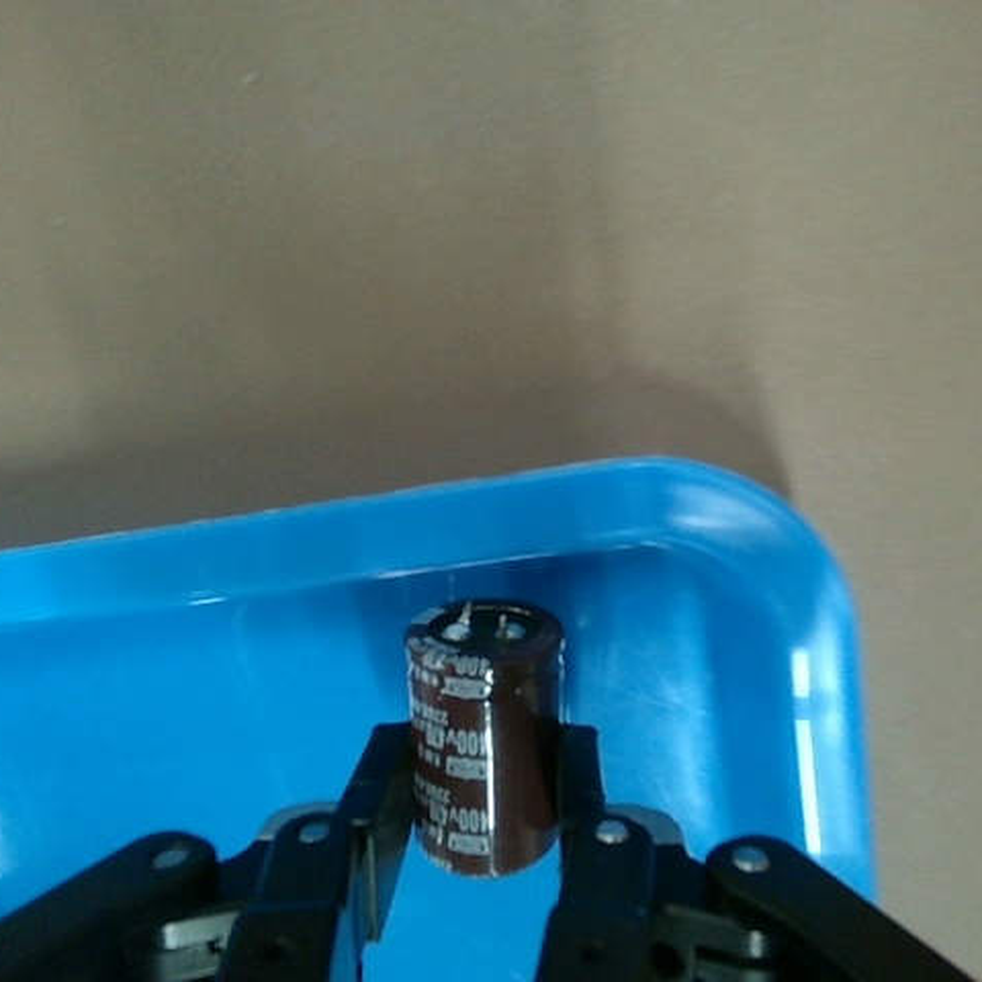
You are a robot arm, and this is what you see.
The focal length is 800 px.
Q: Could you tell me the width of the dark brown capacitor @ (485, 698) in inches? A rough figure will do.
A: 1
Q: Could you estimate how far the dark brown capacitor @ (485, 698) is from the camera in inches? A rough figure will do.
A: 5
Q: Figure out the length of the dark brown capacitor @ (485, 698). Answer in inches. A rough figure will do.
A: 2
